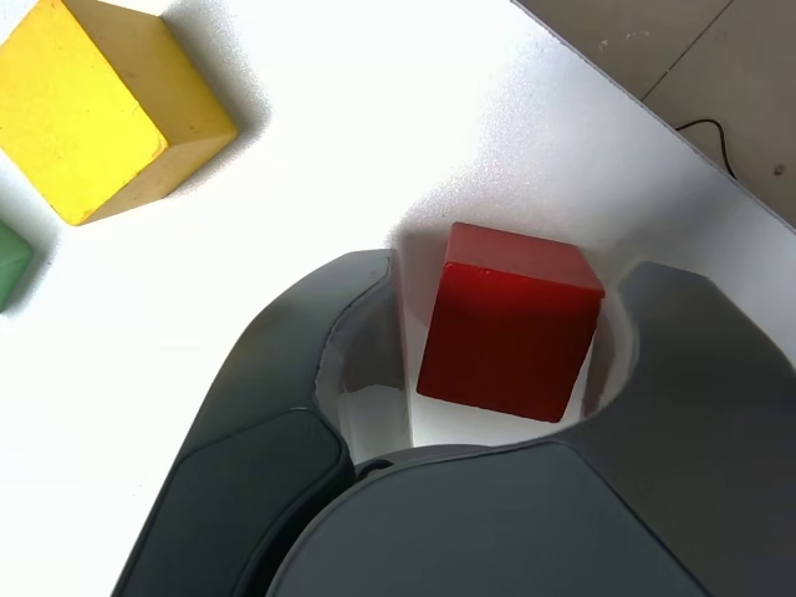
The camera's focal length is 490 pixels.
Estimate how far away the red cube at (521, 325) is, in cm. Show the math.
Physical span: about 4.0 cm
Edge pixels: (434, 307), (591, 340)
Span in pixels = sqrt((591 - 434)^2 + (340 - 307)^2) = 160 px
Distance from the camera = focal length * physical span / span in pixels = 490 * 4.0 / 160 = 12.2 cm
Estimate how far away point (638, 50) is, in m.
0.729
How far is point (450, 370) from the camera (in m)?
0.128
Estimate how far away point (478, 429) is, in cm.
18.2
